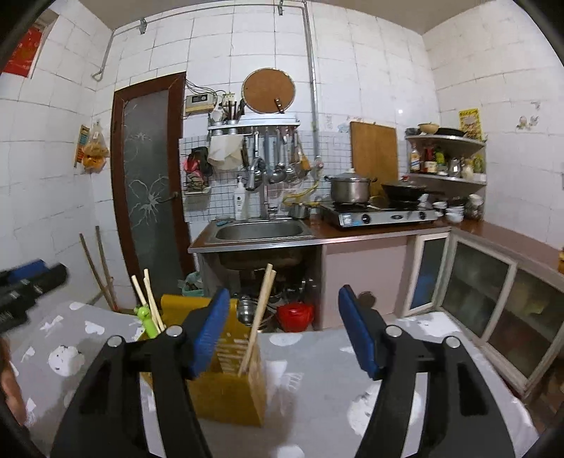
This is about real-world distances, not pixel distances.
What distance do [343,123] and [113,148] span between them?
5.750 ft

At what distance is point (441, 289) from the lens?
116.5 centimetres

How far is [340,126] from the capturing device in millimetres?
1399

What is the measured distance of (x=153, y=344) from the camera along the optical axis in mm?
66

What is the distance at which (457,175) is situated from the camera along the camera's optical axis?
4.007 ft

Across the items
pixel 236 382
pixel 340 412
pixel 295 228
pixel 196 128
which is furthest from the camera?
pixel 196 128

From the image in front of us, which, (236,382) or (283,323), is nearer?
(236,382)

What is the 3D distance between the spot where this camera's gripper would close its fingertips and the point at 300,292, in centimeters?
127.3

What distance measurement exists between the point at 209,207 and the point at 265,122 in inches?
26.62

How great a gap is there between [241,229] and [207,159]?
0.482 m

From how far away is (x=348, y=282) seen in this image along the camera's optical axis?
1.112 m

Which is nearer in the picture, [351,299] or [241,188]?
[351,299]

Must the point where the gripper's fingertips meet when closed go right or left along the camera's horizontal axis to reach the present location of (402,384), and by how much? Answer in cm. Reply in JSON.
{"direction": "right", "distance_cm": 3.6}

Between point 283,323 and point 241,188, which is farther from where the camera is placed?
point 241,188

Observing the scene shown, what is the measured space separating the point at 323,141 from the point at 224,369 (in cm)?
146.5

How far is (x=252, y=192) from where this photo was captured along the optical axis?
140.5 centimetres

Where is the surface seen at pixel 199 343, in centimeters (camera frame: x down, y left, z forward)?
(4.5, 3.3, 7.4)

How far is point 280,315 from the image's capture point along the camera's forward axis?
1.187m

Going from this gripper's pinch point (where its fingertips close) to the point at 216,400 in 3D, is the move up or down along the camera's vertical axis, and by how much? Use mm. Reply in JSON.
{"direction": "down", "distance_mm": 154}

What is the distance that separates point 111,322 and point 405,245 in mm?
1373

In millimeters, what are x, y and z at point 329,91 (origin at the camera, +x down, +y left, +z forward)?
(-1023, -337, 1321)

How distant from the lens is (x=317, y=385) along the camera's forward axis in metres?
0.265

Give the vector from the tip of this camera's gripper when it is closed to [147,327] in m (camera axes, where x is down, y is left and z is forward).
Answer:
(0.086, 0.174, 0.089)

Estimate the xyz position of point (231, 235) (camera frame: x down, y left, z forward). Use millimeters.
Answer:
(23, 261, 1086)

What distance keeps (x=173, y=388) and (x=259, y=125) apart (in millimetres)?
1422

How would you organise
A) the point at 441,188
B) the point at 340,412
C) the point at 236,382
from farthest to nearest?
1. the point at 441,188
2. the point at 340,412
3. the point at 236,382

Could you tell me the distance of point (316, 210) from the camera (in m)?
1.451
